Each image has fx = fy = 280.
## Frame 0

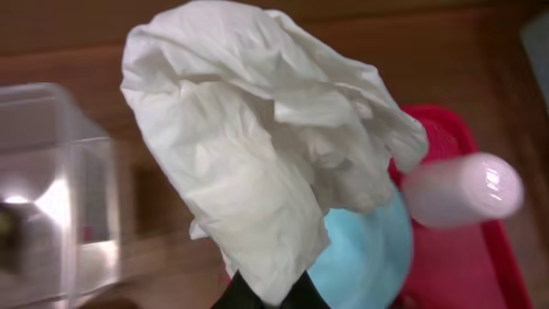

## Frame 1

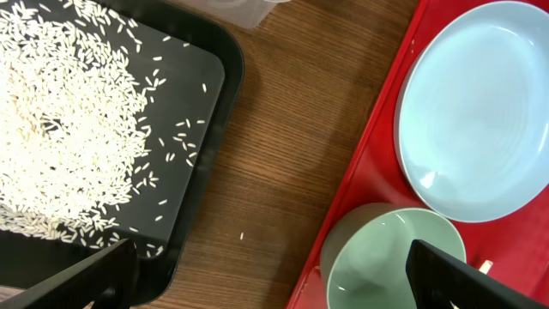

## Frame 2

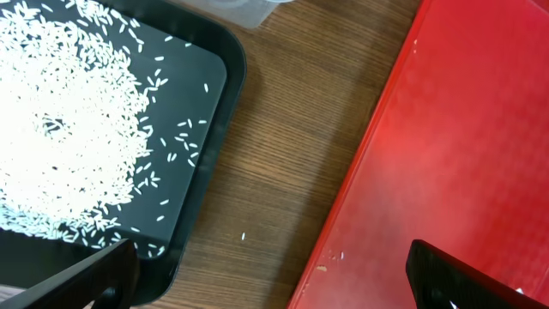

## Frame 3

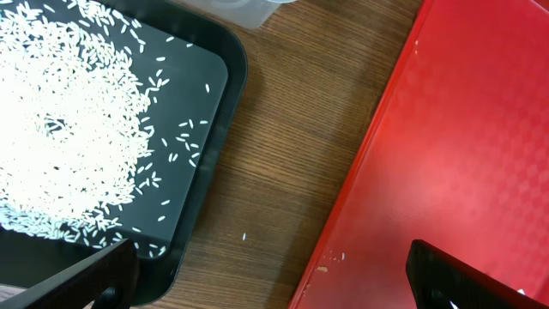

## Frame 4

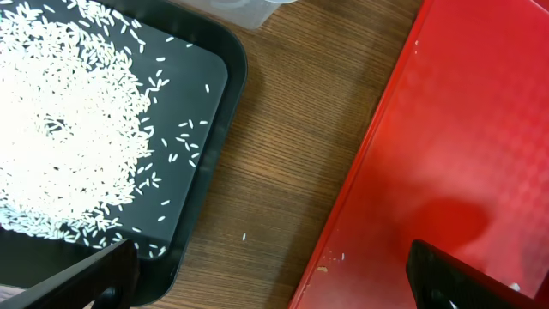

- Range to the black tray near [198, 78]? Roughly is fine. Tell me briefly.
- 197 mm, roughly.
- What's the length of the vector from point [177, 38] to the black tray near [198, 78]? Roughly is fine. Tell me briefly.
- About 30 mm, straight-line.
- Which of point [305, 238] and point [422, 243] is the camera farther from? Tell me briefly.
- Point [305, 238] is the more distant one.
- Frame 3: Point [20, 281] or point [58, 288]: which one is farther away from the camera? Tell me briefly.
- Point [20, 281] is deeper.
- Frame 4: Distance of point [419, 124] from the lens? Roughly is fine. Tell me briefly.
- Maybe 239 mm.
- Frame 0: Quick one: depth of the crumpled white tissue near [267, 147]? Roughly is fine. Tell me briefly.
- Looks like 73 mm.
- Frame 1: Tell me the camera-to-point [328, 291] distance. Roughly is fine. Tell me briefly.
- Close to 202 mm.
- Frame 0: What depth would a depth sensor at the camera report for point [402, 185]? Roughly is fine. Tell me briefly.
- Around 311 mm.
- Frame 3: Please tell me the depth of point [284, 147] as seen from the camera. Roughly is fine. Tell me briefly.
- I'd say 221 mm.
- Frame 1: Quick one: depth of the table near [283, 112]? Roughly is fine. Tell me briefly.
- 217 mm.
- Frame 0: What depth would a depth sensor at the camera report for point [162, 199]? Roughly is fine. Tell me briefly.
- About 298 mm.
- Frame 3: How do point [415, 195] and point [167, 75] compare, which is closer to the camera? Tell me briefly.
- That's point [167, 75].
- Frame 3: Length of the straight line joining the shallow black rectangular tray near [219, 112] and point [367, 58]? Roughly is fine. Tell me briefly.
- 124 mm or so.
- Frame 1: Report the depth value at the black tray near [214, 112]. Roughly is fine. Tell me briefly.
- That's 204 mm.
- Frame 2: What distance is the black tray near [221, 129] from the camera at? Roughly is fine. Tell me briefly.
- It's 202 mm away.
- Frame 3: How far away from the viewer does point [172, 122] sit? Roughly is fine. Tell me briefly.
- Its depth is about 198 mm.
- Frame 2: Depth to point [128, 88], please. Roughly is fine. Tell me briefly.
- Its depth is about 188 mm.
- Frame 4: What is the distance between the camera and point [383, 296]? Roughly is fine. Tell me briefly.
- It's about 266 mm away.
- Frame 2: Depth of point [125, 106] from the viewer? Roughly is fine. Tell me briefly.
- 190 mm or so.
